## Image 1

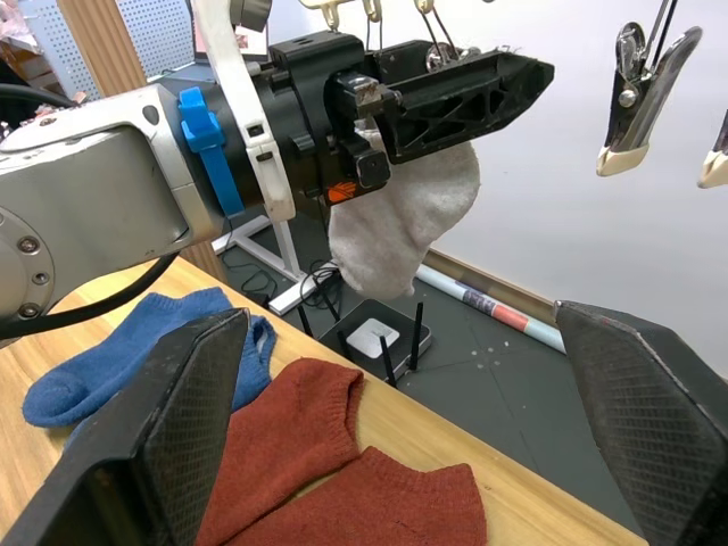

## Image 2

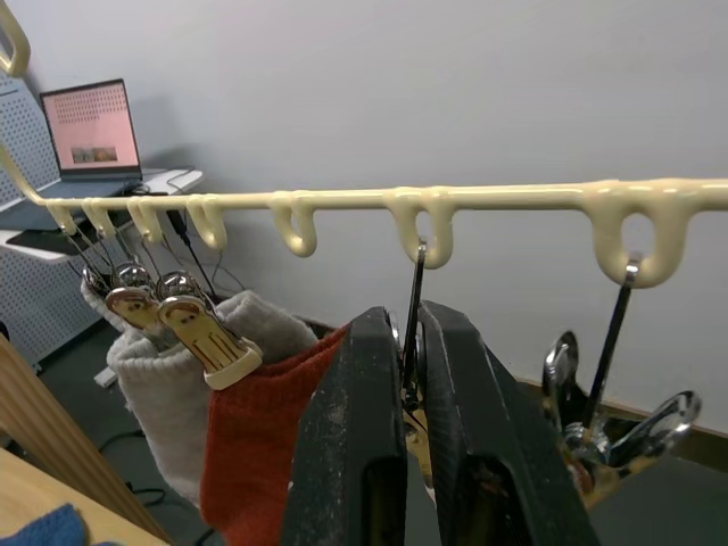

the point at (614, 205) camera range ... 3 inches.
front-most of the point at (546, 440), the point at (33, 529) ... The point at (546, 440).
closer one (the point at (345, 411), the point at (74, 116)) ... The point at (345, 411).
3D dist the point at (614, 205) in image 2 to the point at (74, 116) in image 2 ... 53 inches.
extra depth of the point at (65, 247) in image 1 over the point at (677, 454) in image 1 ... 3 inches.
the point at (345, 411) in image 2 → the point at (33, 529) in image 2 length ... 15 inches.
